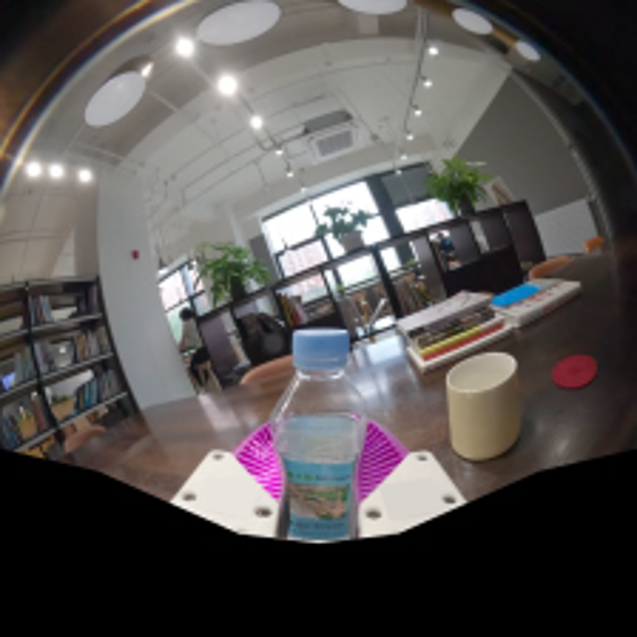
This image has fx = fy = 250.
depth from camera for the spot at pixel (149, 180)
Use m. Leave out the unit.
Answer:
3.066
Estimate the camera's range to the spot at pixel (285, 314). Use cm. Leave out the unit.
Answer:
176.7
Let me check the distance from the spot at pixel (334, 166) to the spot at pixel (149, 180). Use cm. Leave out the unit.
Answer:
422.4
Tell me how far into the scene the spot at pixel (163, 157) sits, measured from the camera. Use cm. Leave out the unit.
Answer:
273.0
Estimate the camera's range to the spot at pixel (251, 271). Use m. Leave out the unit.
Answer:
1.936
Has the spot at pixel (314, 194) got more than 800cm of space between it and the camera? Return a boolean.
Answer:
False
